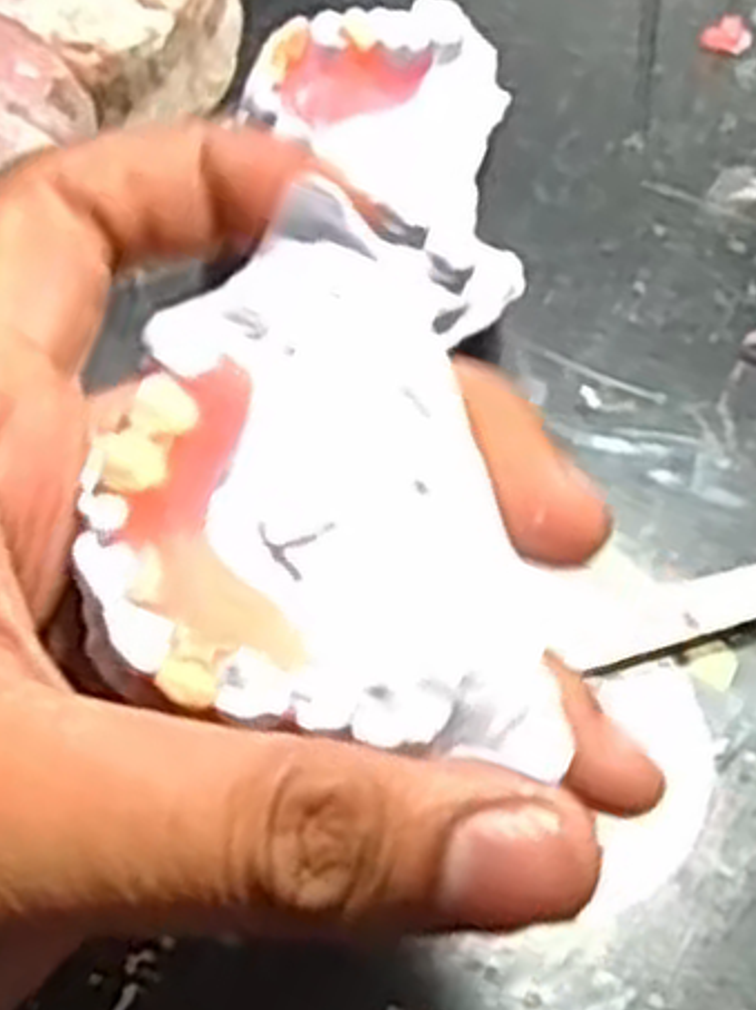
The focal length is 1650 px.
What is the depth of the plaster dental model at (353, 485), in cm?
19.3
